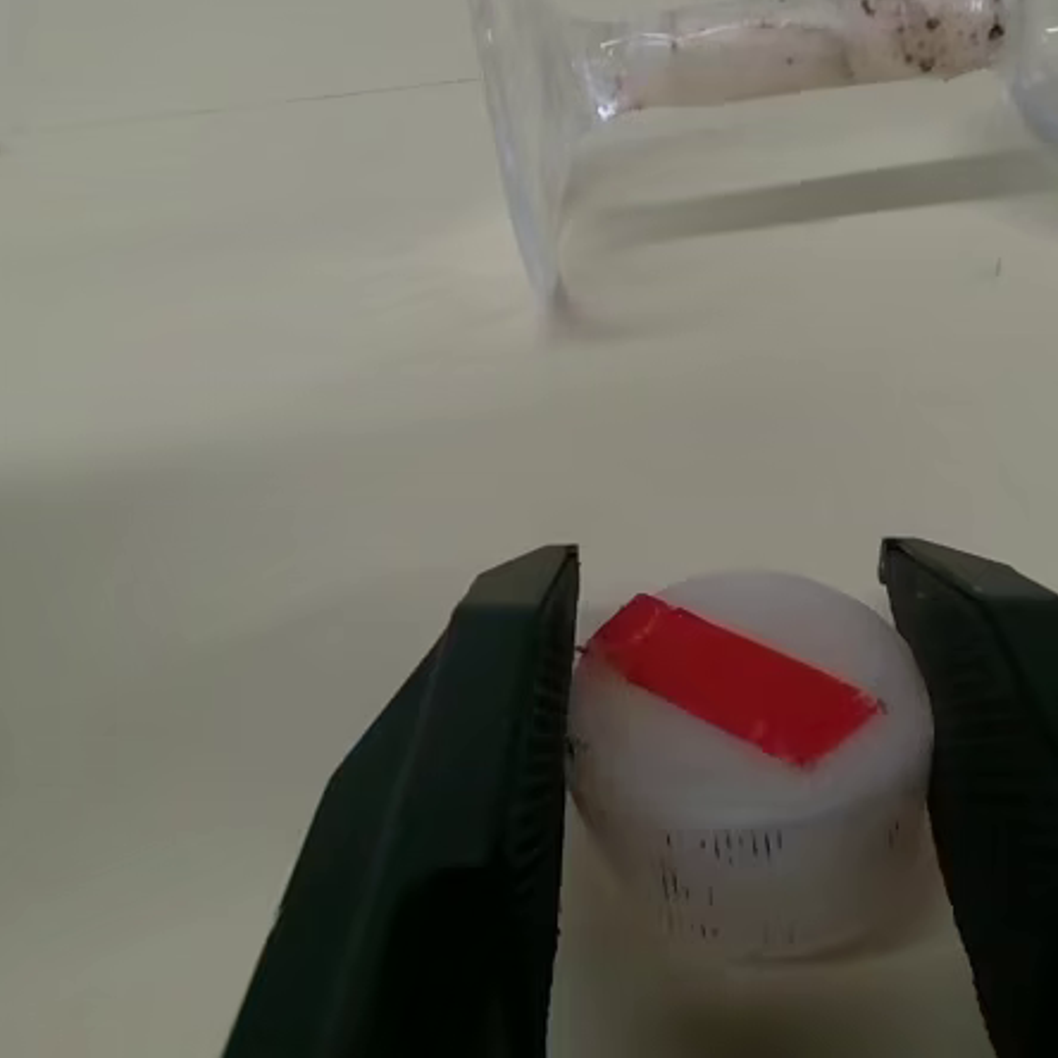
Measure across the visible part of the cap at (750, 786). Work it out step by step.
Actual span: about 3.6 cm
Edge pixels: (750, 573), (750, 966)
Span in the image = 966 - 573 = 393 px
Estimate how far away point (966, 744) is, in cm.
7.8
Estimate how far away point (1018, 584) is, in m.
0.081
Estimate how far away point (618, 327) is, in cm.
16.4
